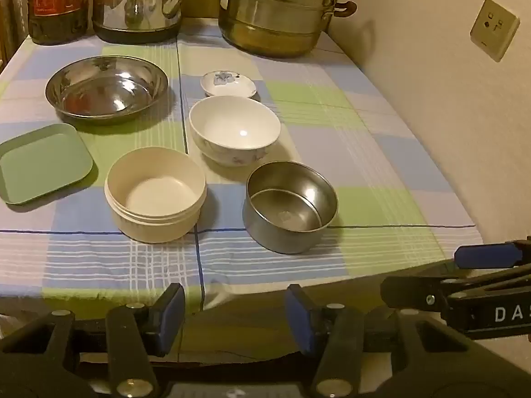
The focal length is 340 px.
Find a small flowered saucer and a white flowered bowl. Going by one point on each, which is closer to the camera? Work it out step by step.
Small flowered saucer: at (229, 84), depth: about 62.5 cm
White flowered bowl: at (235, 129), depth: about 48.9 cm
Compare the depths: 48.9 < 62.5
Closer: white flowered bowl
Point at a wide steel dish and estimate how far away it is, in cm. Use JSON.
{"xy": [107, 88], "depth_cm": 55.5}
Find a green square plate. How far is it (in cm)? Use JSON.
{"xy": [42, 163], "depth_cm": 42.6}
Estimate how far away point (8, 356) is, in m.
0.060
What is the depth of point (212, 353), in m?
0.750
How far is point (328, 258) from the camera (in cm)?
40.7
